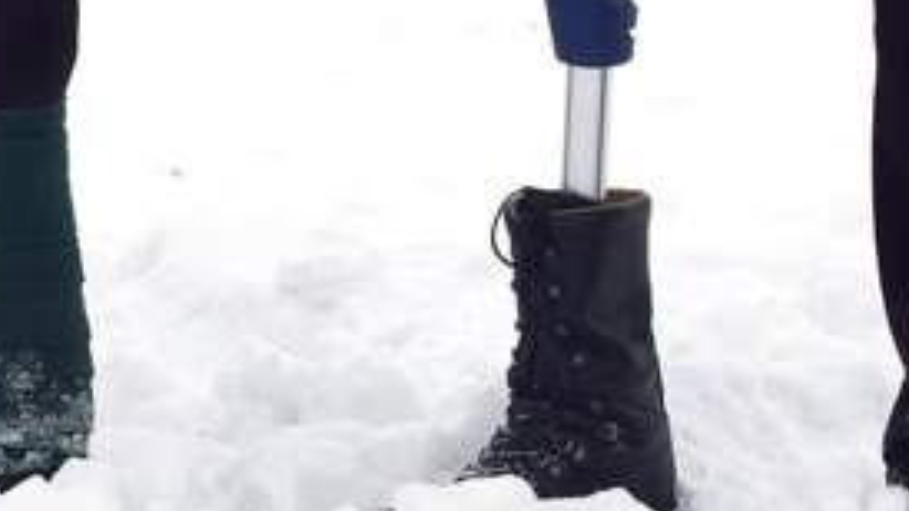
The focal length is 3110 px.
Is the dark boot at (582, 353)'s width under 13 cm? Yes or no?
Answer: yes
